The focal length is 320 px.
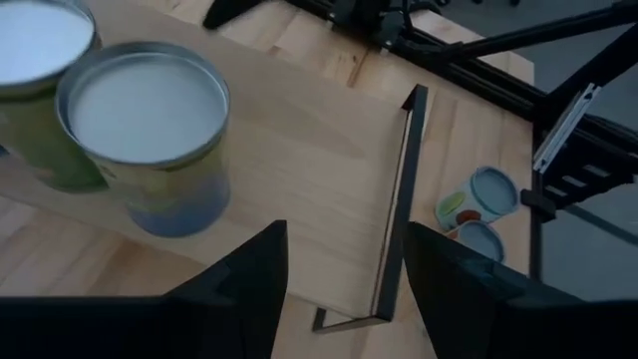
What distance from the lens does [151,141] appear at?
0.441 ft

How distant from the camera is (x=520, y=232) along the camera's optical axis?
474mm

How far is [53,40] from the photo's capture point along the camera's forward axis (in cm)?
14.1

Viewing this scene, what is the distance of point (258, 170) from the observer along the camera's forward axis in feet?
0.805

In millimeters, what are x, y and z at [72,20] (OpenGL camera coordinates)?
(-116, 75, -148)

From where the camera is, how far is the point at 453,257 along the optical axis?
0.078 metres

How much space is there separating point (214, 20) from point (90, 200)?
0.458 feet

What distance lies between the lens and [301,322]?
0.342 metres

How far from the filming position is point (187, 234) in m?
0.207

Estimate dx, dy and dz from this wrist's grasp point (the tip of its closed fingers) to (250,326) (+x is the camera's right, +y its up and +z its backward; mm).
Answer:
(-24, -10, 44)

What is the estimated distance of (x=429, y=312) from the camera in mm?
87

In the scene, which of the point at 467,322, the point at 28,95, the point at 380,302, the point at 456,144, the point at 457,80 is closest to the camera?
the point at 467,322

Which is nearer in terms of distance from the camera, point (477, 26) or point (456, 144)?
point (456, 144)

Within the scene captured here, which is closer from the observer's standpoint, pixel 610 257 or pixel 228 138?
pixel 228 138

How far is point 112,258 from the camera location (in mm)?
326

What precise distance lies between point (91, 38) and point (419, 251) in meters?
0.167

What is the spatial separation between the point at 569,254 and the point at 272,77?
6.214 ft

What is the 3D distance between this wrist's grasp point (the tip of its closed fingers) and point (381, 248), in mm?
139

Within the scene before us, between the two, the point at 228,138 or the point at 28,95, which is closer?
the point at 28,95

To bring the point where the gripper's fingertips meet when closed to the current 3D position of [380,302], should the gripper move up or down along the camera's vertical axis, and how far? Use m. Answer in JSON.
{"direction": "down", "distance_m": 0.051}

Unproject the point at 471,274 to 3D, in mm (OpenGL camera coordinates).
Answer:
(32, -20, -68)

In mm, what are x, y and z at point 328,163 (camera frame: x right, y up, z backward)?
(6, 16, -264)

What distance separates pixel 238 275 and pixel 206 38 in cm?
28.7

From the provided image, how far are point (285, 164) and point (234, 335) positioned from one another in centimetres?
20.2

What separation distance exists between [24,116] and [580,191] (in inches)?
33.70

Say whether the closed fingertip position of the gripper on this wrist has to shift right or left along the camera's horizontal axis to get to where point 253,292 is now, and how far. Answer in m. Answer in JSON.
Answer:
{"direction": "left", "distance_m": 0.024}

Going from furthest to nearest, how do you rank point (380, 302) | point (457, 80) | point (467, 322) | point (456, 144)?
point (457, 80)
point (456, 144)
point (380, 302)
point (467, 322)
